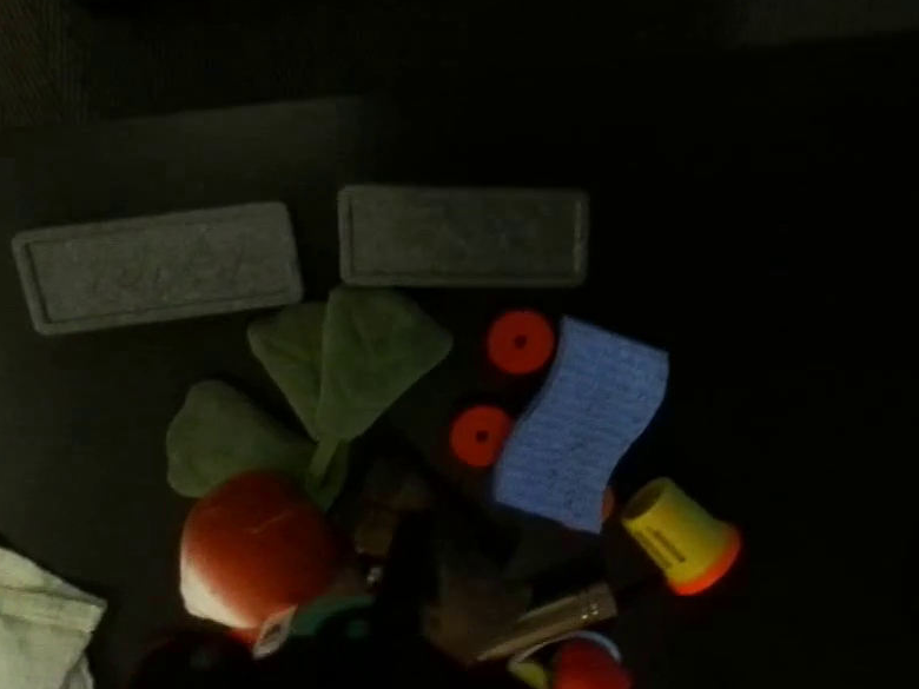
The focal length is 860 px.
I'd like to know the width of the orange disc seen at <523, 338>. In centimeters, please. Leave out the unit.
3.5

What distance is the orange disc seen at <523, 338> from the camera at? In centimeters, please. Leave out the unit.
45.6

